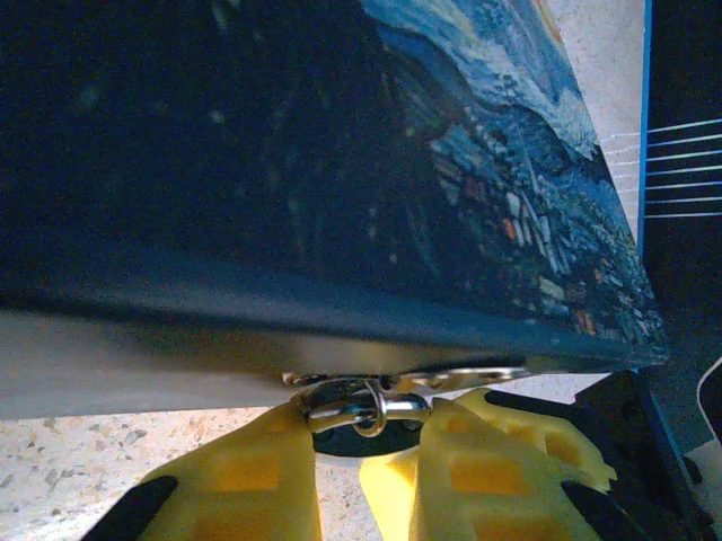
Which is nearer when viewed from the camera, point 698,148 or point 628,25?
point 628,25

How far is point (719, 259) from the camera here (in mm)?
515

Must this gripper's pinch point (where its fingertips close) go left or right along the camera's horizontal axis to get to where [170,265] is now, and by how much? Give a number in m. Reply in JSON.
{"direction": "left", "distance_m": 0.018}

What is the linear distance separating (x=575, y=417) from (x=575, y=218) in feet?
0.230

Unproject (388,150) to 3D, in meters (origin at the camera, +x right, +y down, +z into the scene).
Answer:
(0.004, -0.016, 0.060)

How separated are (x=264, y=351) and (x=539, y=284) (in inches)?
1.95

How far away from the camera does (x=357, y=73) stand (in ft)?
0.198

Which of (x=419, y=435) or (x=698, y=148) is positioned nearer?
(x=419, y=435)

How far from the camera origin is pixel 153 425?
0.131 meters

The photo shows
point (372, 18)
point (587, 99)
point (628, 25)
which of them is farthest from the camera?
point (628, 25)

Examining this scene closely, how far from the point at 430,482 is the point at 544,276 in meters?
0.040

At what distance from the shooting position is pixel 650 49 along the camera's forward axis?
0.561 m

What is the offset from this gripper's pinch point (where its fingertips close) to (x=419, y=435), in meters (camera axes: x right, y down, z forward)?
(0.009, -0.004, -0.013)

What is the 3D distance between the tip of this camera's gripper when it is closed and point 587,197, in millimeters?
75

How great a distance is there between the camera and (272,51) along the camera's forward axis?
0.051 meters

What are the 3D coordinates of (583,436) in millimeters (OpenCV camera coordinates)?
(66, 49, 128)

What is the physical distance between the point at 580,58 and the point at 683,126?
277 millimetres

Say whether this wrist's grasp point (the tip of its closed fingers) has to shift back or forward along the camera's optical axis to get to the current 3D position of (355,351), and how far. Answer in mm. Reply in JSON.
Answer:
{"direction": "back", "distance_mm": 37}

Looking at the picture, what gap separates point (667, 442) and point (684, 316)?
1.656ft

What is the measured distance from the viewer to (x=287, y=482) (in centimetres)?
6.3

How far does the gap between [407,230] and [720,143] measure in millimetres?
638

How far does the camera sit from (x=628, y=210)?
1.624 ft

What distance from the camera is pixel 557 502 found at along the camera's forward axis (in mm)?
57

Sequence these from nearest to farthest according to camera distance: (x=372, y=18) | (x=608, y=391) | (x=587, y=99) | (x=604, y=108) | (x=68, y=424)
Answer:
(x=372, y=18)
(x=68, y=424)
(x=608, y=391)
(x=587, y=99)
(x=604, y=108)

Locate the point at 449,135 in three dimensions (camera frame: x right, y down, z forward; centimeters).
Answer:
(1.5, -2.2, 7.2)

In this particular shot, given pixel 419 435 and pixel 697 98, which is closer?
pixel 419 435

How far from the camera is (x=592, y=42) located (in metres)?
0.388
